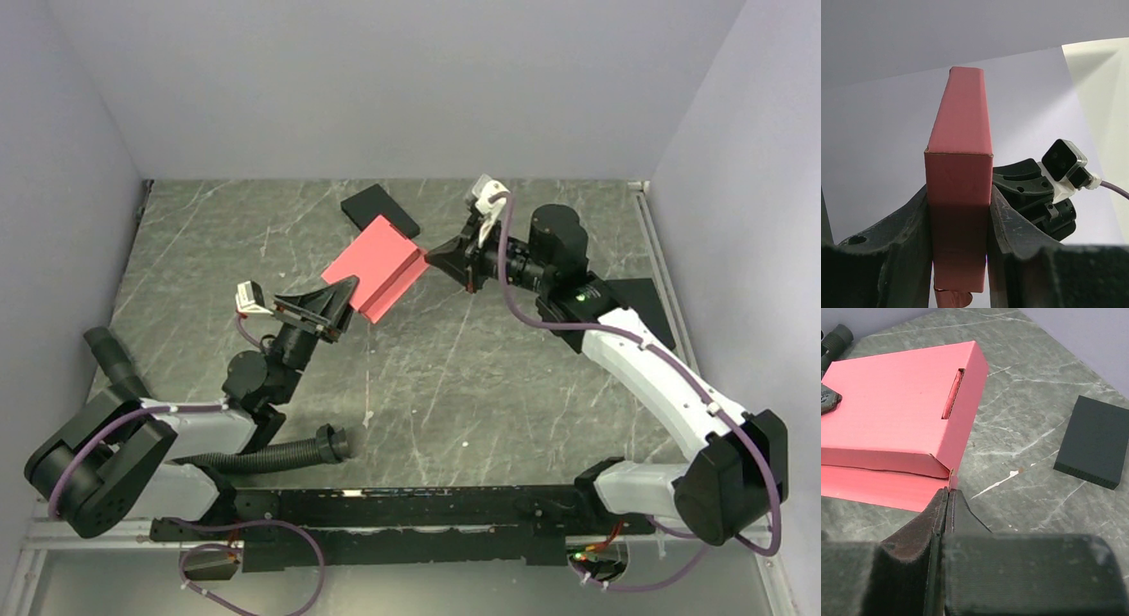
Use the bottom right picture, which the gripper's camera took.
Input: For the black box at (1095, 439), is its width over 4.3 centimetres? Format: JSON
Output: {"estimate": true}
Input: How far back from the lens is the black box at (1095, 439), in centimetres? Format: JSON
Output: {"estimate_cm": 46.8}
